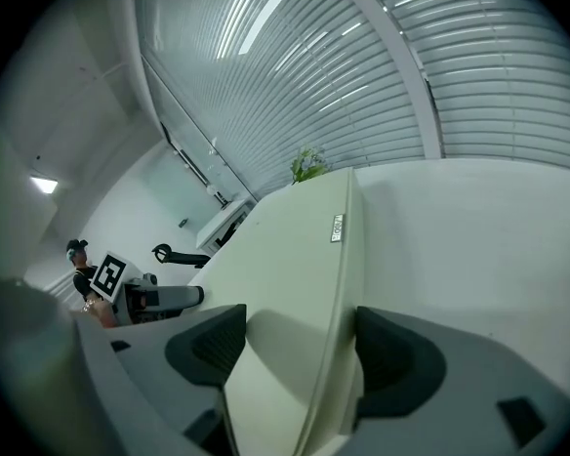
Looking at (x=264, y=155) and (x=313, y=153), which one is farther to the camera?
(x=264, y=155)

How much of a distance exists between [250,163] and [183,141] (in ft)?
3.89

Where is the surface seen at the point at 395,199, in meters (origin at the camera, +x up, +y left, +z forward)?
(0.046, -0.172, 0.193)

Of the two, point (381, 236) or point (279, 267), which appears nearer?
point (279, 267)

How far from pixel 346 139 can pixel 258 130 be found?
36.5cm

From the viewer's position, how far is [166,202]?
2.26 meters

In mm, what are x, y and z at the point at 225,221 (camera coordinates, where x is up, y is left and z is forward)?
(60, 501, 1211)

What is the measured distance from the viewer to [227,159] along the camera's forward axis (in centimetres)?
92.9

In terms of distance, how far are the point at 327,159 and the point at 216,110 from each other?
62.1 cm

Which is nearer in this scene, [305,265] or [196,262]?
[305,265]

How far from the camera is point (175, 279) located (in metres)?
2.36

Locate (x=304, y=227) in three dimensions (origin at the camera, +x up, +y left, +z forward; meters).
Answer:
(0.001, -0.017, 0.130)

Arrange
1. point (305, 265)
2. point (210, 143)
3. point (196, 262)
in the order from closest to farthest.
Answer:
1. point (305, 265)
2. point (210, 143)
3. point (196, 262)

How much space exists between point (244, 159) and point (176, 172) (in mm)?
2368

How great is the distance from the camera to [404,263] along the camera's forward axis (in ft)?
0.41

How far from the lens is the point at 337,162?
1.334 feet

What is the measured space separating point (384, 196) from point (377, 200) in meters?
0.01

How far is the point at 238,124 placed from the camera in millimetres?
577

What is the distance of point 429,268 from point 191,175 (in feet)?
10.29

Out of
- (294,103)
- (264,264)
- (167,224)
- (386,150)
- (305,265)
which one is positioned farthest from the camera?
(167,224)

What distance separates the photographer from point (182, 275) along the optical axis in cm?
241.3

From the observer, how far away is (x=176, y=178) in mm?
2288

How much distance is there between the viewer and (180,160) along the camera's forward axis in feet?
7.47
